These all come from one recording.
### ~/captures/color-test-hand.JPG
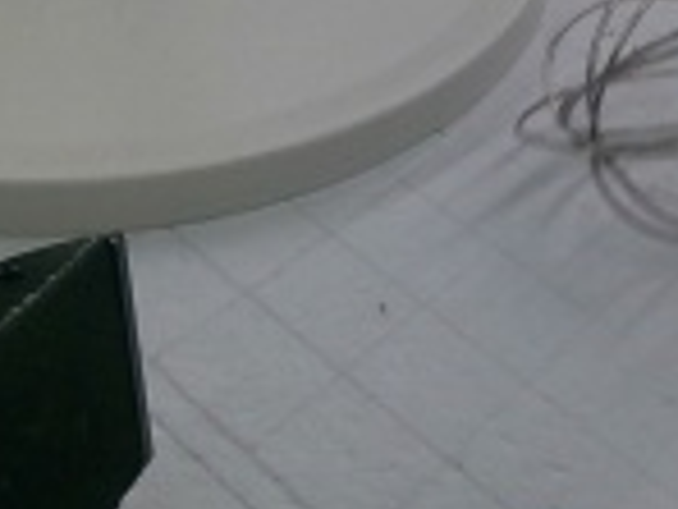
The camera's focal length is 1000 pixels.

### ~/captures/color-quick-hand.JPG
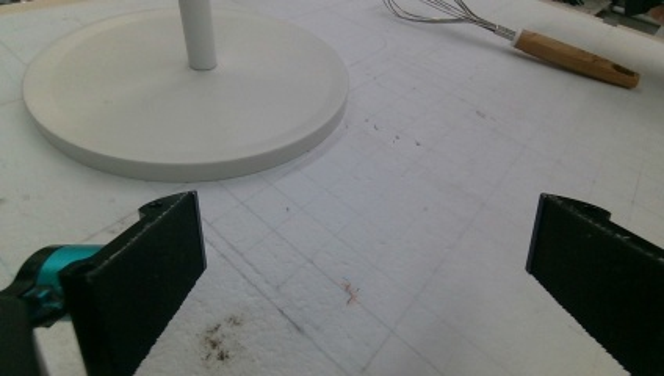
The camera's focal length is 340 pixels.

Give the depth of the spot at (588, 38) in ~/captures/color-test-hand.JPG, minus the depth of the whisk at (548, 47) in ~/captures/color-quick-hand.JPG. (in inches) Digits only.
-4.4
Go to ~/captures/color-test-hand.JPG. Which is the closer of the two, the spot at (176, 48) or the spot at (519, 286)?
spot at (519, 286)
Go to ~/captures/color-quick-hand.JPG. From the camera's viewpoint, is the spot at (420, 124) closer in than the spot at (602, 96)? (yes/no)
yes
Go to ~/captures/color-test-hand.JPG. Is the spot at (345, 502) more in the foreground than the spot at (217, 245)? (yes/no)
yes
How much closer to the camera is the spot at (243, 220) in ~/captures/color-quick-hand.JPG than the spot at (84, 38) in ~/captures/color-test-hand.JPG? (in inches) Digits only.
1.6
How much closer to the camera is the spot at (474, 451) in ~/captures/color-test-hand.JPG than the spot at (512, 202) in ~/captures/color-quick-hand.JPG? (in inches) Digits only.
1.8
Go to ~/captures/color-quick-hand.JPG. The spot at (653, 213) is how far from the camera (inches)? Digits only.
8.4
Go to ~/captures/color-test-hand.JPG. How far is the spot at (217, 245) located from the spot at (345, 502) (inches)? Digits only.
2.2
